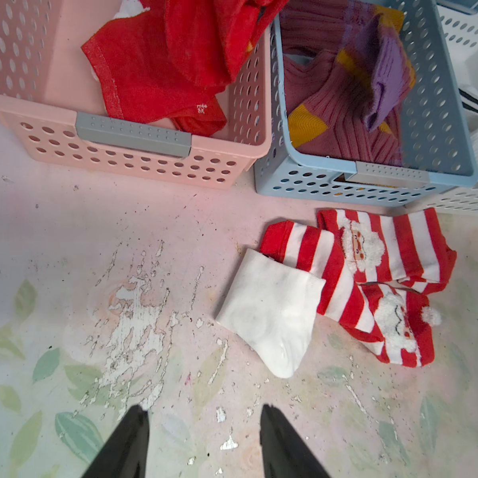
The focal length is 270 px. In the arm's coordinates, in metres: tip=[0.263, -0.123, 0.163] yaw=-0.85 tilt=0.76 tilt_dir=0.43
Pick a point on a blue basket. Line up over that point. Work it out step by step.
Blue basket: pixel (437, 153)
Going straight down, the gripper lands at: (160, 360)
Error right in the picture: about 0.287 m
Error up in the picture: about 0.198 m
Picture right, in the arm's axes = (cos(yaw), sin(yaw)) = (cos(-0.85), sin(-0.85)) = (0.660, -0.751)
Picture up, in the arm's axes = (-sin(yaw), cos(yaw)) = (0.751, 0.660)
Move = error right * picture right + error up * picture up = 0.287 * (0.660, -0.751) + 0.198 * (0.751, 0.660) = (0.338, -0.085) m
Target = tip + move = (0.263, -0.123) + (0.338, -0.085) = (0.601, -0.208) m
Distance to move = sqrt(0.338^2 + (-0.085)^2) = 0.349 m
Lined up to begin with (within 0.02 m)? 0.349 >= 0.02, so no
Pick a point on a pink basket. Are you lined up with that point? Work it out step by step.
Pink basket: pixel (34, 80)
Going straight down, the gripper lands at: (160, 360)
Error right in the picture: about -0.126 m
Error up in the picture: about 0.232 m
Picture right, in the arm's axes = (cos(yaw), sin(yaw)) = (cos(-0.85), sin(-0.85)) = (0.660, -0.751)
Picture up, in the arm's axes = (-sin(yaw), cos(yaw)) = (0.751, 0.660)
Move = error right * picture right + error up * picture up = -0.126 * (0.660, -0.751) + 0.232 * (0.751, 0.660) = (0.091, 0.248) m
Target = tip + move = (0.263, -0.123) + (0.091, 0.248) = (0.354, 0.125) m
Distance to move = sqrt(0.091^2 + 0.248^2) = 0.264 m
Lined up (within 0.02 m)? 0.264 >= 0.02, so no
